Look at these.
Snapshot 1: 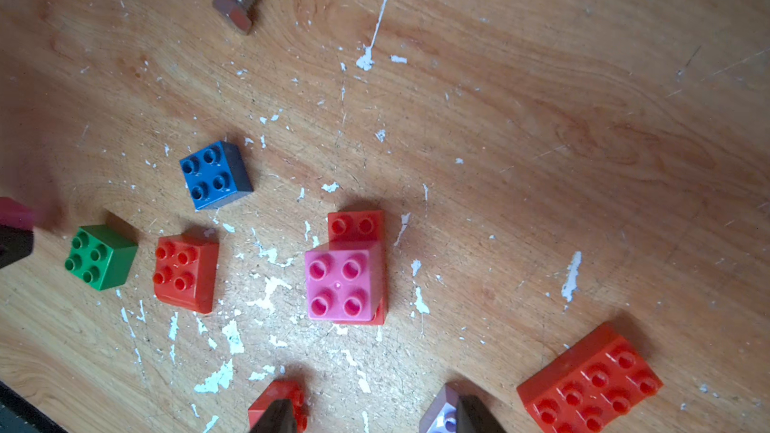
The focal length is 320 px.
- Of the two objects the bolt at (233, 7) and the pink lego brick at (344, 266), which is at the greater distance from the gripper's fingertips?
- the bolt
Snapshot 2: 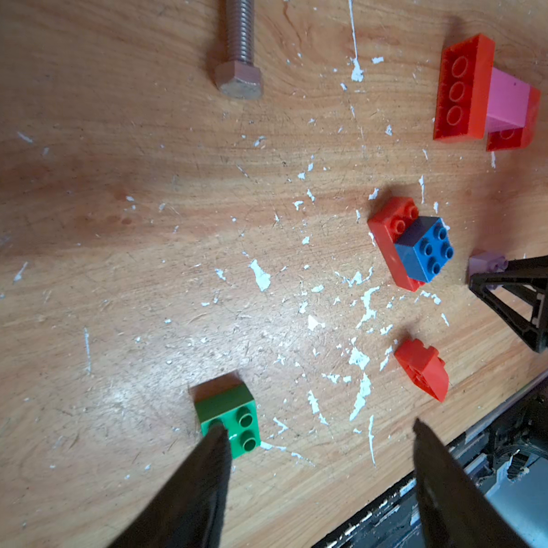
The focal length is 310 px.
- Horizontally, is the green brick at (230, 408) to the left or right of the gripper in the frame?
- left
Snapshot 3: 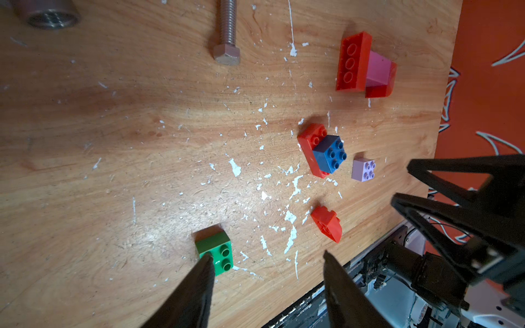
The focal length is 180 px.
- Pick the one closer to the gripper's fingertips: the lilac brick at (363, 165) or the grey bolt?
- the grey bolt
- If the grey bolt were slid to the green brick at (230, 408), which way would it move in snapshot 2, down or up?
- down
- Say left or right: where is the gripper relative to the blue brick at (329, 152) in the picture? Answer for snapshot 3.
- left
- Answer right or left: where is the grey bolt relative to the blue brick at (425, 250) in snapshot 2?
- left
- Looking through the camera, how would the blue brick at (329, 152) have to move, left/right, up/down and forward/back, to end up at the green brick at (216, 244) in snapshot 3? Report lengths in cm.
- left: 12.5 cm / down: 8.7 cm / back: 3.9 cm
